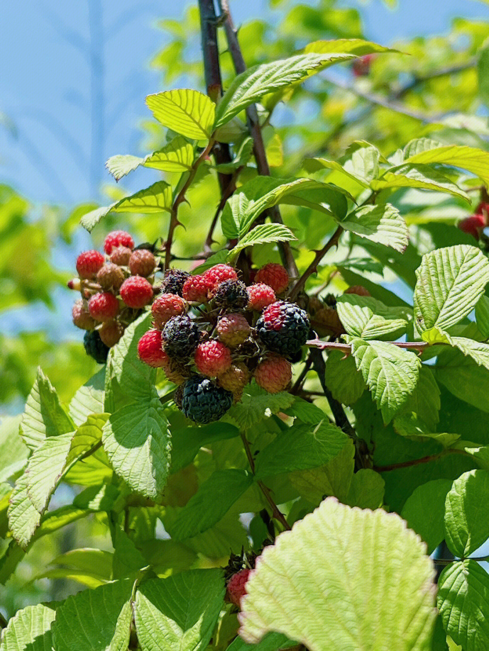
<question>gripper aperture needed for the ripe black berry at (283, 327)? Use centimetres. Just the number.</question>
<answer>1.5</answer>
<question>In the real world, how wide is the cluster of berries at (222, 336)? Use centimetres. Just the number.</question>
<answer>4.5</answer>
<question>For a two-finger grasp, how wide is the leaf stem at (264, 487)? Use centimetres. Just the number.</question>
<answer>0.2</answer>
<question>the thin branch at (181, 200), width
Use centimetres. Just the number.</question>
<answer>0.2</answer>
